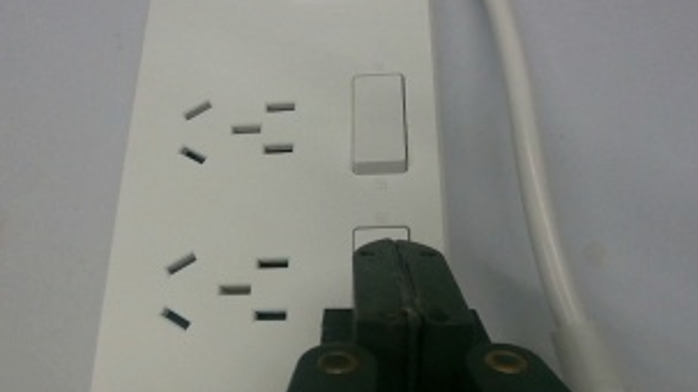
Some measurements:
The real width of the switch @ [378, 151] is roughly 1.3 centimetres.
Relative to the camera, the switch @ [378, 151] sits at a depth of 12.6 centimetres.
